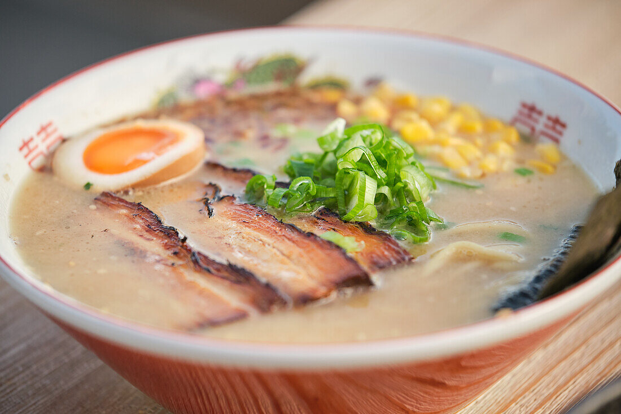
<question>Distance, the soft boiled egg half at (130, 155) to the sliced pork belly at (262, 245) in inches? Leave out the unit.</question>
<answer>3.0</answer>
<question>How far does the soft boiled egg half lie from the point of view of this shot in inches? Leave out the unit.</question>
<answer>12.3</answer>
<question>So how long's the egg yolk in inches? Leave out the unit.</question>
<answer>1.4</answer>
<question>Estimate the physical length of the soft boiled egg half from the picture. I need it in inches. Leave out the unit.</question>
<answer>2.1</answer>
